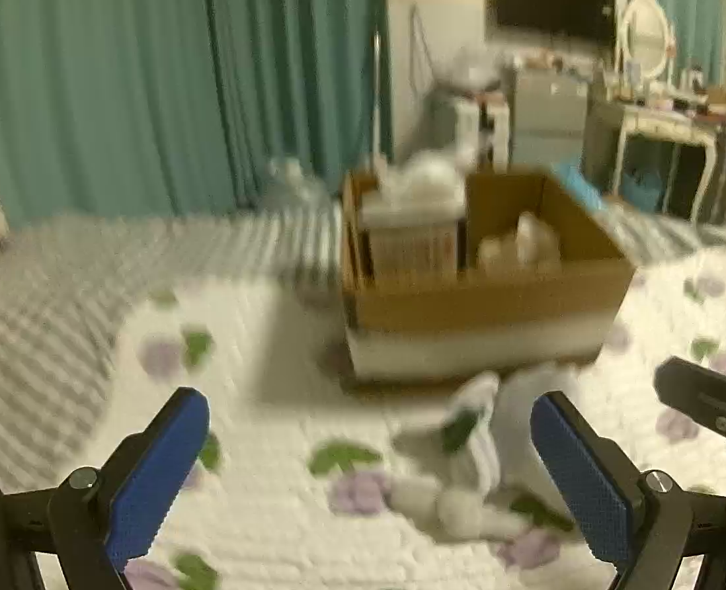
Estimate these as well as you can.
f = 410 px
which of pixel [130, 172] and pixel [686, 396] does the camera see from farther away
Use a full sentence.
Seen from the camera, of pixel [130, 172] and pixel [686, 396] the further one is pixel [130, 172].
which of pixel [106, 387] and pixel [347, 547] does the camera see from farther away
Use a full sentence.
Seen from the camera, of pixel [106, 387] and pixel [347, 547] the further one is pixel [106, 387].
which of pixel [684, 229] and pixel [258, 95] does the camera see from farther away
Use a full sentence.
Seen from the camera, of pixel [684, 229] and pixel [258, 95] the further one is pixel [258, 95].
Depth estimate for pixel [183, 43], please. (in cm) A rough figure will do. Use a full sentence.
The distance between the camera and pixel [183, 43] comes out to 138 cm.
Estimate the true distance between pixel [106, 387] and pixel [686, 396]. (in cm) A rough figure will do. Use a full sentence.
The direct distance between pixel [106, 387] and pixel [686, 396] works out to 38 cm.
